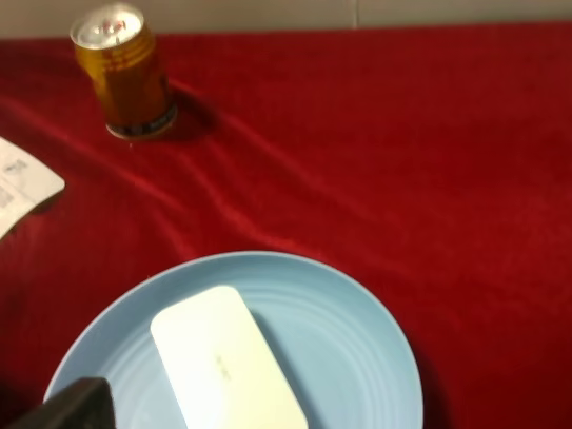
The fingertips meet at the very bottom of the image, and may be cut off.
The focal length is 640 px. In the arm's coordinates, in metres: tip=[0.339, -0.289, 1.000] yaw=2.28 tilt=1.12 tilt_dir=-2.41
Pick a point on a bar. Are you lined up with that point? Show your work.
Bar: at (229, 384)
Spot straight below the gripper: below the image
Error right in the image: about -0.071 m
Error up in the image: about 0.139 m
Image right, in the arm's axes = (cos(yaw), sin(yaw)) = (cos(2.28), sin(2.28)) = (-0.651, 0.759)
Image up, in the arm's axes = (-sin(yaw), cos(yaw)) = (-0.759, -0.651)
Move = error right * image right + error up * image up = -0.071 * (-0.651, 0.759) + 0.139 * (-0.759, -0.651) = (-0.059, -0.144) m
Goal = tip + move = (0.339, -0.289) + (-0.059, -0.144) = (0.280, -0.433) m
Length of the move = sqrt((-0.059)^2 + (-0.144)^2) = 0.156 m
Lined up (within 0.02 m)? 0.156 >= 0.02, so no
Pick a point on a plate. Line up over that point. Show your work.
Plate: at (369, 348)
Spot straight below the gripper: below the image
Error right in the image: about 0.014 m
Error up in the image: about 0.166 m
Image right, in the arm's axes = (cos(yaw), sin(yaw)) = (cos(2.28), sin(2.28)) = (-0.651, 0.759)
Image up, in the arm's axes = (-sin(yaw), cos(yaw)) = (-0.759, -0.651)
Move = error right * image right + error up * image up = 0.014 * (-0.651, 0.759) + 0.166 * (-0.759, -0.651) = (-0.135, -0.097) m
Goal = tip + move = (0.339, -0.289) + (-0.135, -0.097) = (0.204, -0.386) m
Length of the move = sqrt((-0.135)^2 + (-0.097)^2) = 0.166 m
Lined up before the move (within 0.02 m)? 0.166 >= 0.02, so no
